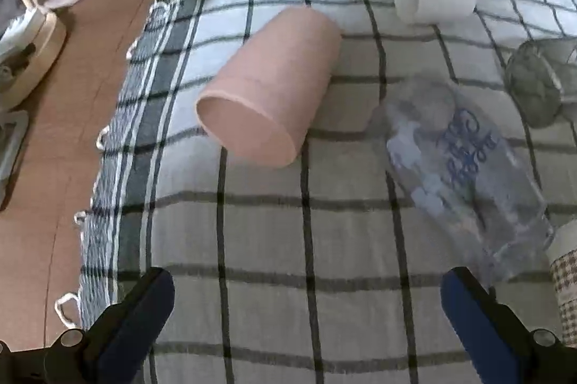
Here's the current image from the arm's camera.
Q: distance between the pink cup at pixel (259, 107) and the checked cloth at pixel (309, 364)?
15.5 centimeters
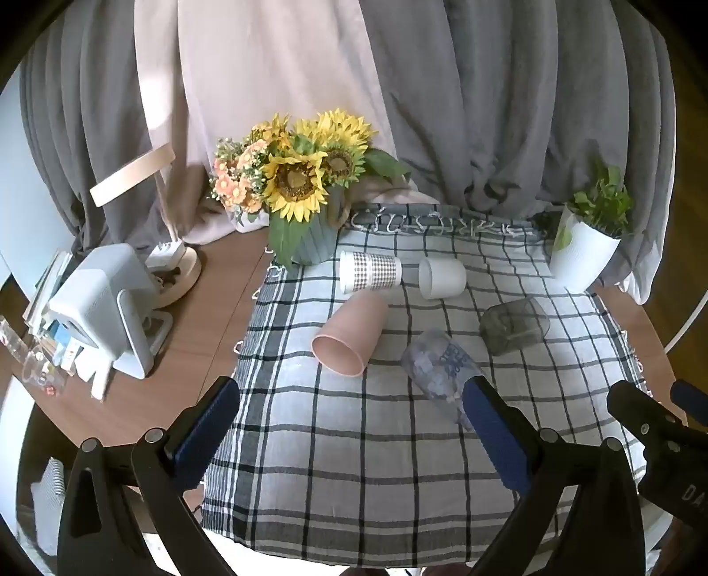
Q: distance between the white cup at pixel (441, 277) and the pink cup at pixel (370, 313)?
13.0 centimeters
